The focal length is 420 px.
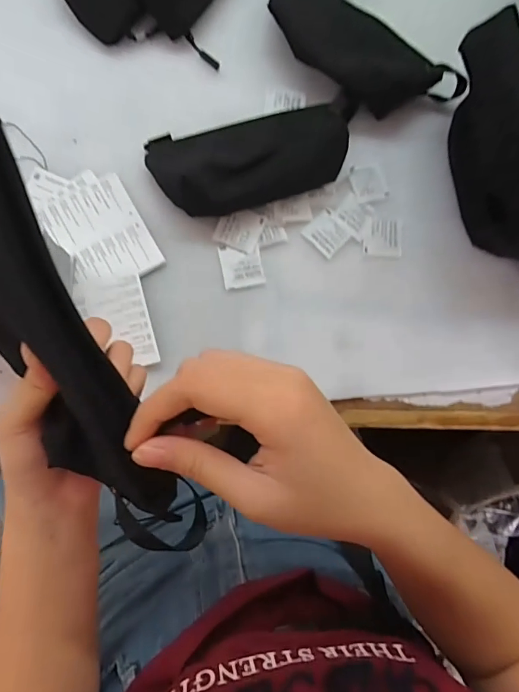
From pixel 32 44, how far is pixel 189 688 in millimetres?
560

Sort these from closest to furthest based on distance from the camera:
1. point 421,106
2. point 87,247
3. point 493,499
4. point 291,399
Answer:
point 291,399 → point 87,247 → point 421,106 → point 493,499

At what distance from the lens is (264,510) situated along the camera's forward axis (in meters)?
0.185

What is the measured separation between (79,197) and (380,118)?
1.049 ft

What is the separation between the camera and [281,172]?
40.1 centimetres

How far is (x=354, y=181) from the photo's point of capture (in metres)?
0.435

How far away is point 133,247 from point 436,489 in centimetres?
54.6

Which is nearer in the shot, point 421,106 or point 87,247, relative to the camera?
point 87,247

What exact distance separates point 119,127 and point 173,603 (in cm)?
43.6

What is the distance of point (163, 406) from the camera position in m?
0.182

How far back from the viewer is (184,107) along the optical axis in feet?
1.432

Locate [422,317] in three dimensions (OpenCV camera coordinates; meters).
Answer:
(0.169, -0.029, 0.437)

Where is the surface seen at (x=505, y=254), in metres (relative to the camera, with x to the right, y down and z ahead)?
(0.243, -0.091, 0.419)

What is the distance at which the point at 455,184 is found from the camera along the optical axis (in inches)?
17.33

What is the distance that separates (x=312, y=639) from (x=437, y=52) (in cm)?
54.2

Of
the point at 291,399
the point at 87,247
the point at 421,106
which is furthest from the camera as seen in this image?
the point at 421,106

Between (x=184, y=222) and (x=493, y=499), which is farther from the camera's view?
(x=493, y=499)

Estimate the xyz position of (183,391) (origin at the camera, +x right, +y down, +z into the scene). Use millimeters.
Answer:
(-32, 19, 180)

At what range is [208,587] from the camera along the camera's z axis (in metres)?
0.324

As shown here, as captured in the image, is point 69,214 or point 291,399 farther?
point 69,214

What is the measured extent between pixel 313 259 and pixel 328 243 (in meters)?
0.023

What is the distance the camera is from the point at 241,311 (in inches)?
16.01

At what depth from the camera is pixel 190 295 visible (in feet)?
1.317
